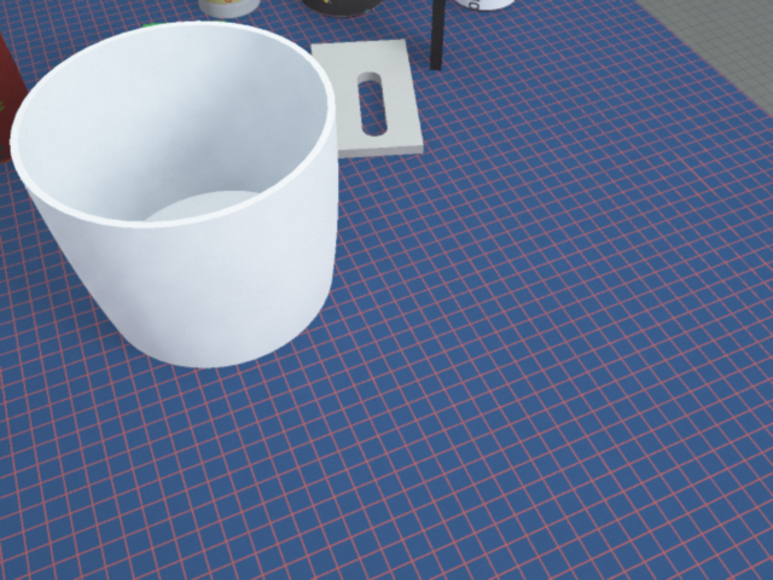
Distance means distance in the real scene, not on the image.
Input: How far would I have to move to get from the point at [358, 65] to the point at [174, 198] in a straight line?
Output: approx. 21.0 cm
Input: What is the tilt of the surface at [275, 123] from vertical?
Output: approx. 4 degrees
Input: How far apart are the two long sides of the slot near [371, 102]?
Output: approx. 2.1 cm
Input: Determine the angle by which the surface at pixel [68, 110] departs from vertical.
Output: approx. 2 degrees
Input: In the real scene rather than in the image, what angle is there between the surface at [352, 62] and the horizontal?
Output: approx. 0 degrees
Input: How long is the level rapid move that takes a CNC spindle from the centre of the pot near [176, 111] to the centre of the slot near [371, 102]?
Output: approx. 20.4 cm
